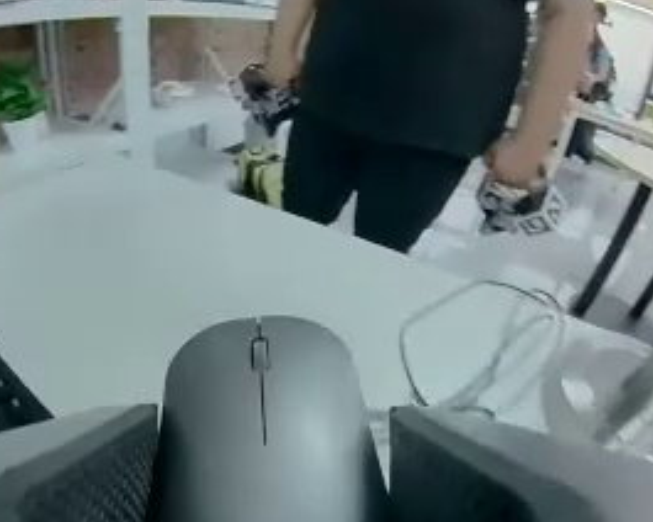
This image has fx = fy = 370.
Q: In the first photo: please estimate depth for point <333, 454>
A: around 104 millimetres
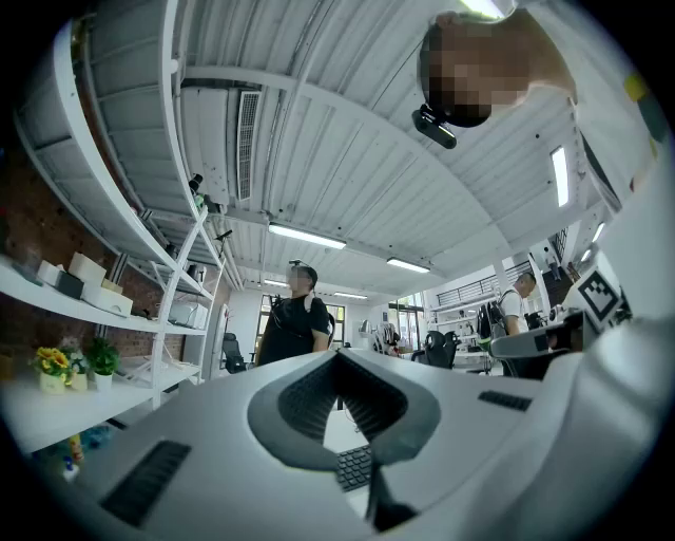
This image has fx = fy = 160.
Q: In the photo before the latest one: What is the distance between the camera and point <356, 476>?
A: around 104 millimetres
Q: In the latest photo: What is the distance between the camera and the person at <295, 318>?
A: around 1075 millimetres
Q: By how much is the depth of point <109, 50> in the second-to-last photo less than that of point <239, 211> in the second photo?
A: 731 millimetres
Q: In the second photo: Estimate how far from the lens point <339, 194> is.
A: around 2052 millimetres
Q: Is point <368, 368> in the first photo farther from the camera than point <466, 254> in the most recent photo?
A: no
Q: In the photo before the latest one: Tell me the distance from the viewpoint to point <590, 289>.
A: around 1578 millimetres
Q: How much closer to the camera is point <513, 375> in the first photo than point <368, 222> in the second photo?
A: 2248 millimetres
